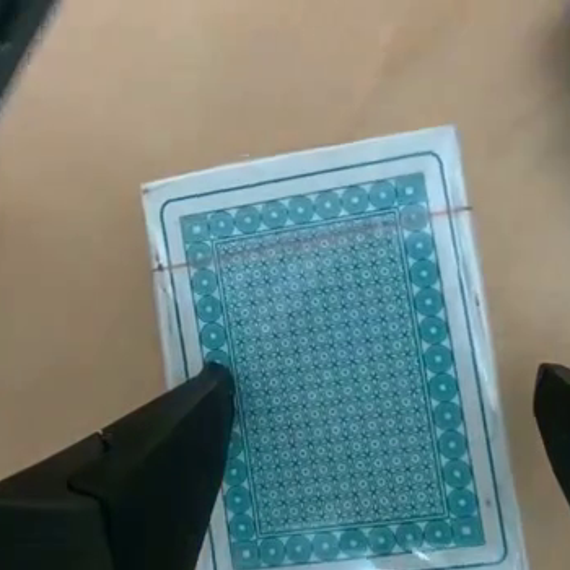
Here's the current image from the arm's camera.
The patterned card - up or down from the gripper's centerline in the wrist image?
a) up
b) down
a
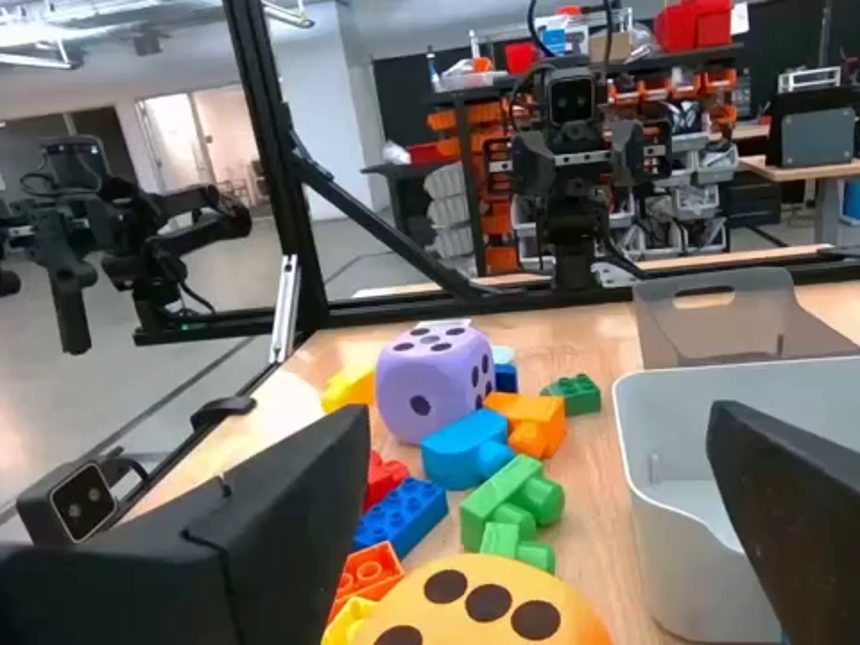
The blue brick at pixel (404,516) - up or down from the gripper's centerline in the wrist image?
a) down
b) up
a
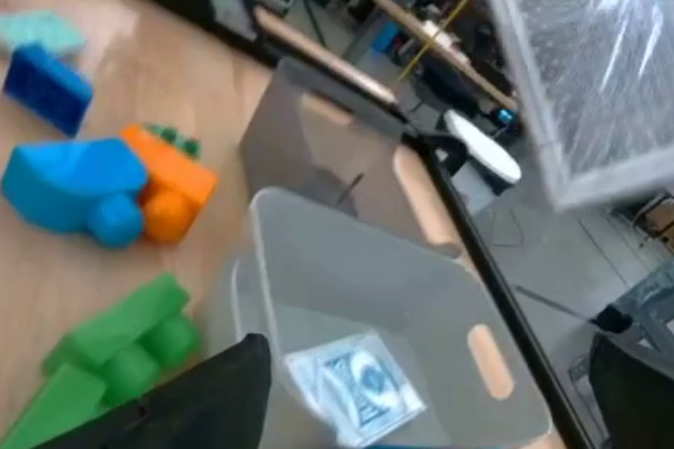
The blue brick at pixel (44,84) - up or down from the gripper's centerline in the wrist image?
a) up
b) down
a
